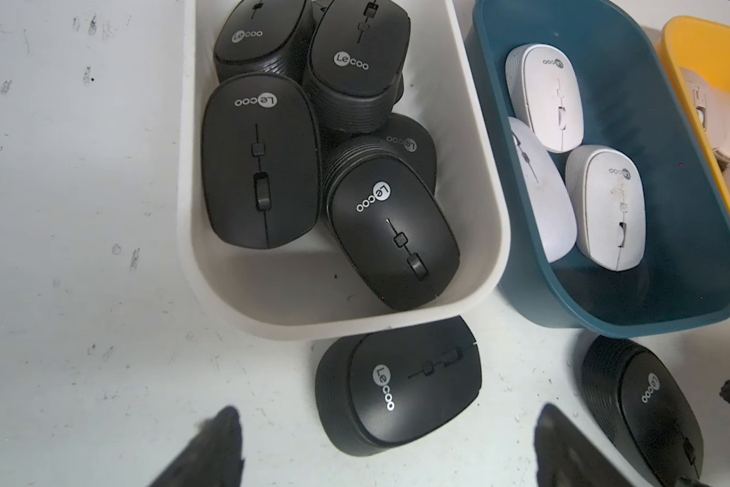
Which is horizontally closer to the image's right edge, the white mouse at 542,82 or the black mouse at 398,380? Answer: The white mouse
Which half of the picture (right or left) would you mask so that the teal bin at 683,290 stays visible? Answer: Left
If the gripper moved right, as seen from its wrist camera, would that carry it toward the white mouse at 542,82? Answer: Yes
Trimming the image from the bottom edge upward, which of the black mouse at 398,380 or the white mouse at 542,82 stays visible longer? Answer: The white mouse
